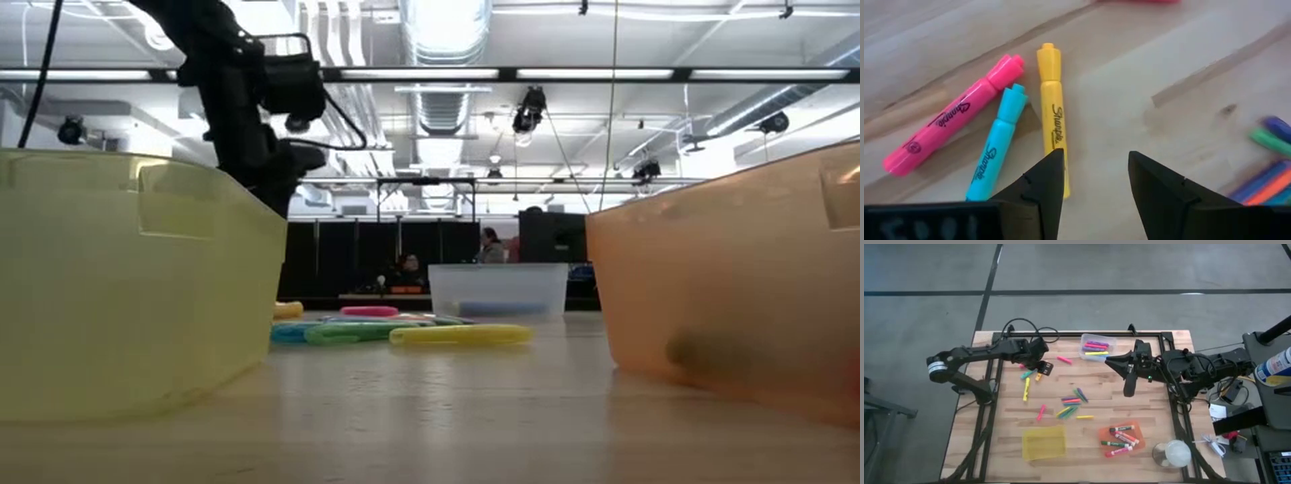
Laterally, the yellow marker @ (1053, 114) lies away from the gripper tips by 30 millimeters to the left.
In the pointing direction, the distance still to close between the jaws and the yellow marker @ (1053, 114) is 56 millimeters.
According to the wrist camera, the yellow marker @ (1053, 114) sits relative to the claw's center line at 7 millimeters up.
